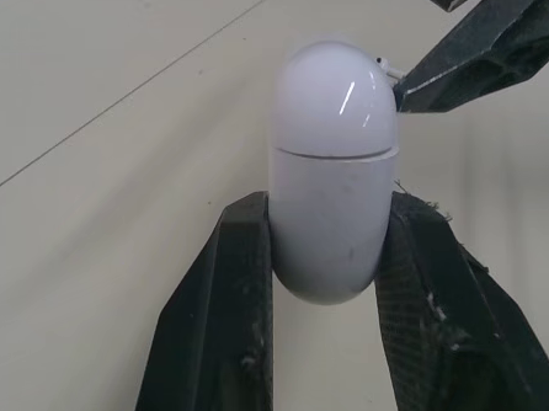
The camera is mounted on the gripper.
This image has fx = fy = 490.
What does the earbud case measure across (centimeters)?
roughly 2 centimeters
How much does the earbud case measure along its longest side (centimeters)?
I'd put the earbud case at 4 centimeters.
